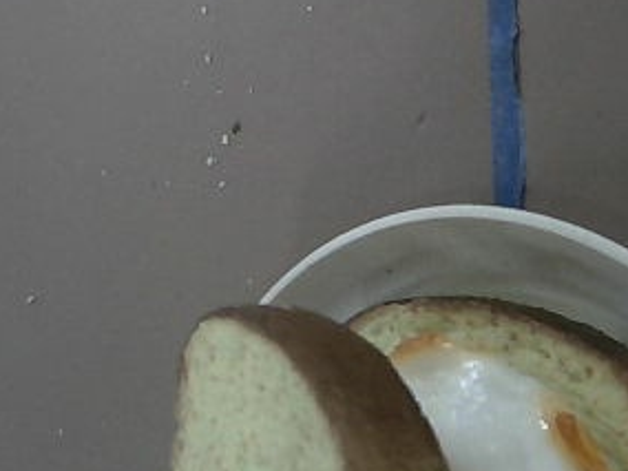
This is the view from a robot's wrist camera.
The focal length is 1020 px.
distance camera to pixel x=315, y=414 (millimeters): 176
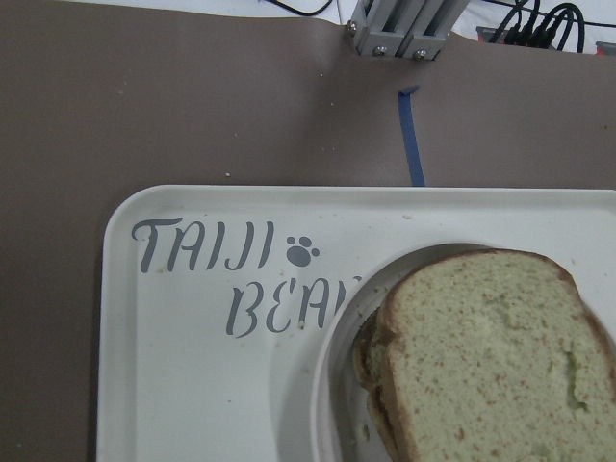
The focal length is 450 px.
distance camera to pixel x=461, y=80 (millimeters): 355
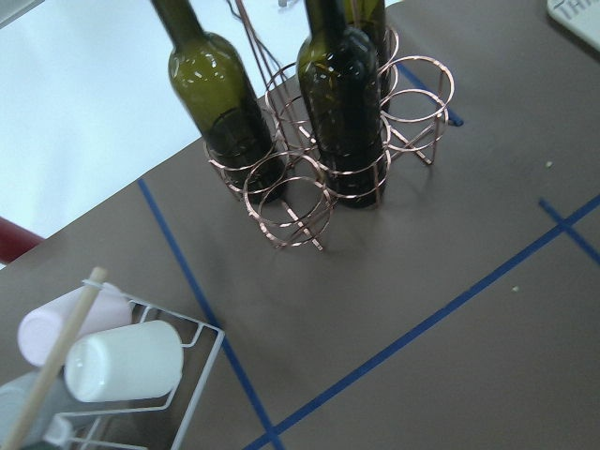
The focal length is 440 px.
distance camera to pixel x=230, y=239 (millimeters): 567
